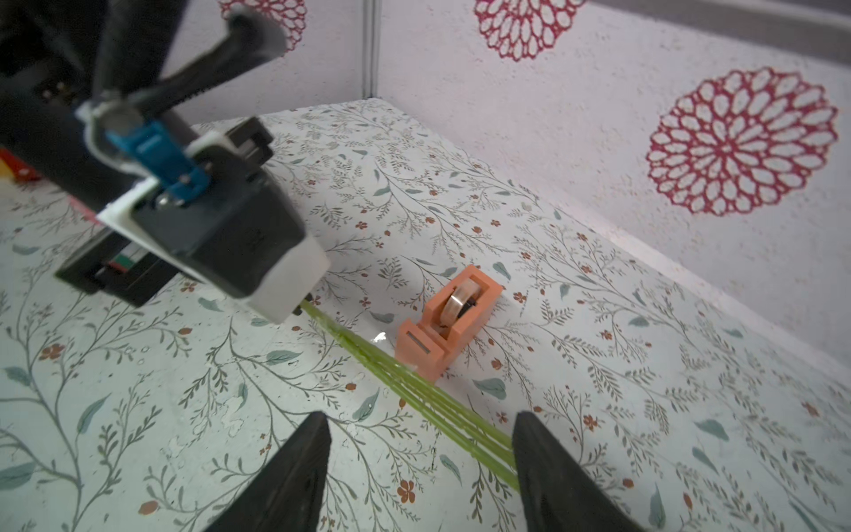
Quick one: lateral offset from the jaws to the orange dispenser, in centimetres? 0.7 cm right
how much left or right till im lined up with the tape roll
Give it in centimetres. 4.1 cm right
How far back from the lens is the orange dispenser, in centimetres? approximately 25.5 cm
